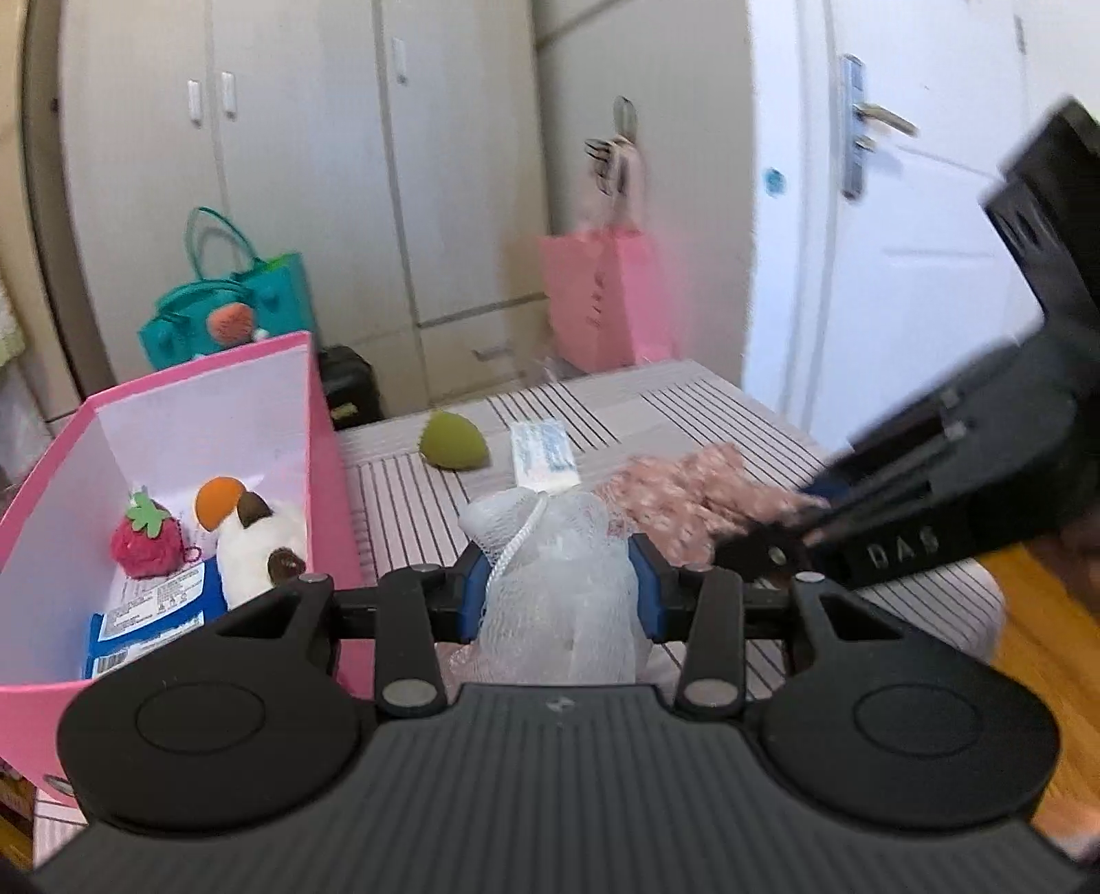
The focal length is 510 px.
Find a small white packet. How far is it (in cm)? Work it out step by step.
Location: (544, 463)
Endpoints: (512, 460), (572, 453)
Span in the image = sqrt((572 - 512)**2 + (460 - 453)**2) = 60 px
True span ~ 4.1 cm
Depth = focal length * true span / span in the image = 510 * 4.1 / 60 = 34.9 cm
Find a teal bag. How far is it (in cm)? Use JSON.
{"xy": [273, 287], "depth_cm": 74.4}
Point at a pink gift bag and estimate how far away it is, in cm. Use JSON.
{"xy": [601, 274], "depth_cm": 86.3}
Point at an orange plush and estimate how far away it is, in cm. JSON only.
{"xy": [219, 494], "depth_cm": 29.5}
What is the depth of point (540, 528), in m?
0.139
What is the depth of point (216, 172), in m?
0.741
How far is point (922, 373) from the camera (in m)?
0.854
